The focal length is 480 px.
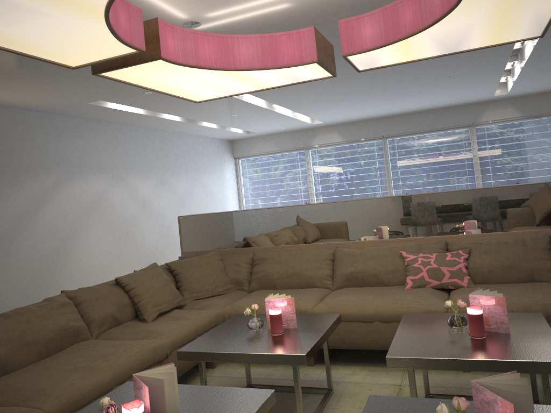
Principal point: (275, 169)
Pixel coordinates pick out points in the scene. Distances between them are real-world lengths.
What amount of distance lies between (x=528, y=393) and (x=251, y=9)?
3.04 metres

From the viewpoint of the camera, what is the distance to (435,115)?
9.68 m

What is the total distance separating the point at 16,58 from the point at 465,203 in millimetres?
3848

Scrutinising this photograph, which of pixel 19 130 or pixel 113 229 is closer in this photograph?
pixel 19 130

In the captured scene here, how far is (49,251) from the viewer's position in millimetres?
6087

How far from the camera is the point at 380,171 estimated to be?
1023 centimetres

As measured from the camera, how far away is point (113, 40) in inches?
87.2

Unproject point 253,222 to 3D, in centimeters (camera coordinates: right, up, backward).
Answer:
(-19, -46, -407)

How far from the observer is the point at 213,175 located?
10.3 m

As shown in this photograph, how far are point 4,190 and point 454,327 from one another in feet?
17.3

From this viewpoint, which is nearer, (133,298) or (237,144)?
(133,298)

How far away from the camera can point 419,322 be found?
235 centimetres

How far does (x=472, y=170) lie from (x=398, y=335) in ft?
26.8

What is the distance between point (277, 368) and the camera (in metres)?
3.06

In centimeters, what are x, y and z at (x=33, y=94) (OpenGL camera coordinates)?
(-270, 83, -532)

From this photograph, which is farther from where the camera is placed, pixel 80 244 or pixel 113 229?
pixel 113 229

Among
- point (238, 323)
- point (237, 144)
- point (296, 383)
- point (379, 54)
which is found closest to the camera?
point (296, 383)

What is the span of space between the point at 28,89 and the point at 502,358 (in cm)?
504

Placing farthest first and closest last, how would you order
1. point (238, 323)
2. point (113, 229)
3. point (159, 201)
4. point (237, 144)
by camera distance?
point (237, 144), point (159, 201), point (113, 229), point (238, 323)

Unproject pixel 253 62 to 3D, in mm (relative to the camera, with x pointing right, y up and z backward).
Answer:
(-138, 660, -2947)

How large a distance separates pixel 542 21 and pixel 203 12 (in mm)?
2207

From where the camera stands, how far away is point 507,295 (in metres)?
2.75

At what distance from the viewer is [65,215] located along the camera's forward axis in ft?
21.0
